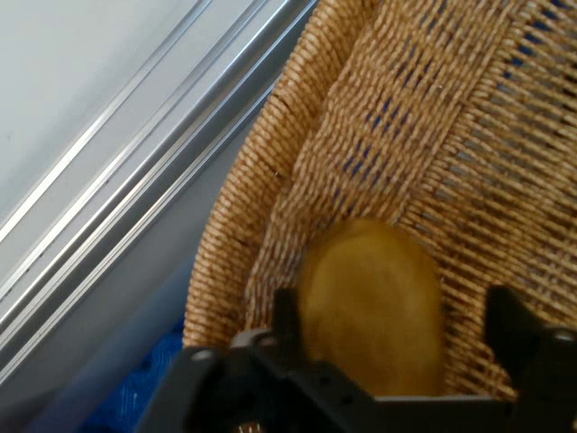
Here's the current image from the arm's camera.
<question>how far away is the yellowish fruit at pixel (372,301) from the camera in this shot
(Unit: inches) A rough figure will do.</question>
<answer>The camera is 7 inches from the yellowish fruit at pixel (372,301).</answer>
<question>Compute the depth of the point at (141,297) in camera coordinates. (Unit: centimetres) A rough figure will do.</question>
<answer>That's 32 centimetres.</answer>
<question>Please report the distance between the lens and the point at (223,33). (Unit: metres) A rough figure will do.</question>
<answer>Looks like 0.29 metres.</answer>
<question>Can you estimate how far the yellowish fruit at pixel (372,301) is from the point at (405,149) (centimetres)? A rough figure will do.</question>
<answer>Somewhere around 7 centimetres.</answer>
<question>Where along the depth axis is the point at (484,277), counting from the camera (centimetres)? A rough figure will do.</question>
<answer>Looks like 21 centimetres.</answer>
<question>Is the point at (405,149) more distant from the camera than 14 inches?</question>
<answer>no</answer>
